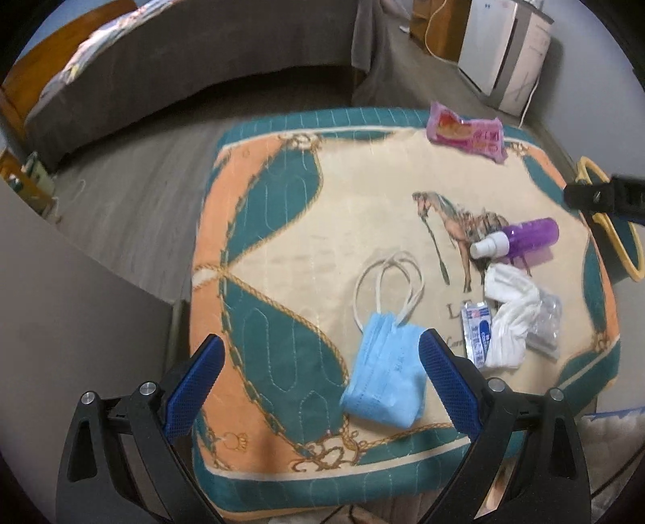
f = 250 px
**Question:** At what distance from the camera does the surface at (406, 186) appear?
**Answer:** Roughly 23.2 centimeters

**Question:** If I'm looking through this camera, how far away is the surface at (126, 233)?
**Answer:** Roughly 51.0 centimeters

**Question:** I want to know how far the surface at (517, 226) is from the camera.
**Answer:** Roughly 18.2 centimeters

